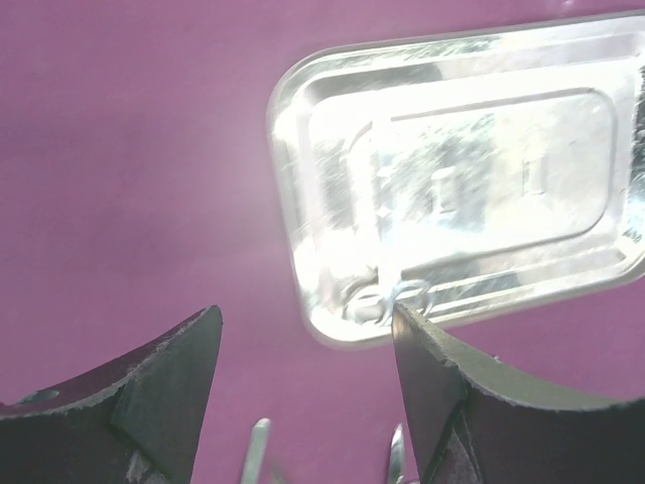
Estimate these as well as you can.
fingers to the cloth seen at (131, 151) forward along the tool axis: 8.3 centimeters
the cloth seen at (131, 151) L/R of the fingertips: left
